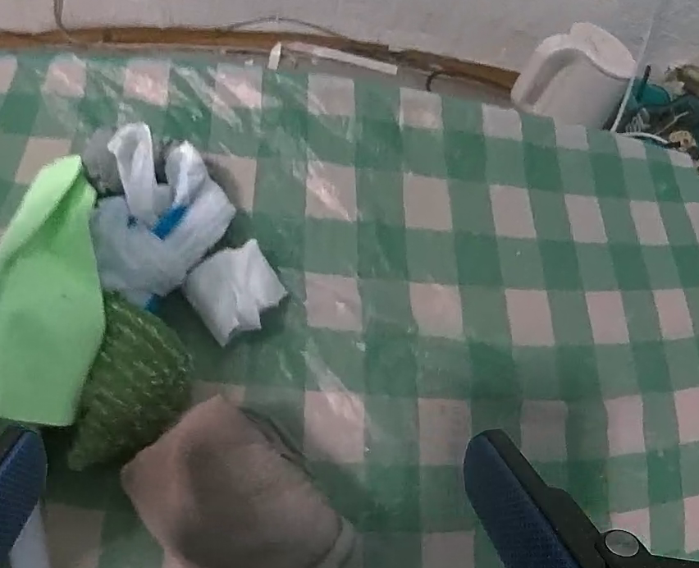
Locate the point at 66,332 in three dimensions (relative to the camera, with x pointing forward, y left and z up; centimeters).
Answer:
(18.9, 11.8, -2.1)

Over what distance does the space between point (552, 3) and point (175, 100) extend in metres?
0.75

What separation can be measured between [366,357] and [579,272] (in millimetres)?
157

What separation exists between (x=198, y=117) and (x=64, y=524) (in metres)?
0.24

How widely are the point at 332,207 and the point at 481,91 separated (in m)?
0.74

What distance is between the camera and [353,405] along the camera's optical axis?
0.817ft

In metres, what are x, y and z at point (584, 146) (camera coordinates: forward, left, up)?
(0.337, -0.177, 0.099)

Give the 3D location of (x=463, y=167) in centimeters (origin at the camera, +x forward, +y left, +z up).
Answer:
(31.7, -7.5, 7.4)

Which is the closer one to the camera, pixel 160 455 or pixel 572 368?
pixel 160 455

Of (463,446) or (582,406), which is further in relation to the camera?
(582,406)

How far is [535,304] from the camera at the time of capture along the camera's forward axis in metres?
0.29

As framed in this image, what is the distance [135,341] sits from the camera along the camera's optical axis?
0.20m

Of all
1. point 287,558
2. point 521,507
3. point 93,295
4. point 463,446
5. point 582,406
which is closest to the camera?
point 521,507

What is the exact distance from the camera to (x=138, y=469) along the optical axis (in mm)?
171

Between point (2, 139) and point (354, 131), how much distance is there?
223mm

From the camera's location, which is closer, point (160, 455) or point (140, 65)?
point (160, 455)

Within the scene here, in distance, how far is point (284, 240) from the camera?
278mm

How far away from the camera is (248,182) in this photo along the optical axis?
0.29 m

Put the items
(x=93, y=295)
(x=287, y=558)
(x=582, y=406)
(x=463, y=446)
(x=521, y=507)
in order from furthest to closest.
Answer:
(x=582, y=406), (x=463, y=446), (x=93, y=295), (x=287, y=558), (x=521, y=507)

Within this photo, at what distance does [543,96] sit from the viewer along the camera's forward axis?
72.0cm

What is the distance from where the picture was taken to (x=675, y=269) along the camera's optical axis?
317 millimetres

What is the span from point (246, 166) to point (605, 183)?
255 mm

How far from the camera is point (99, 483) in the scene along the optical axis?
20.2 cm
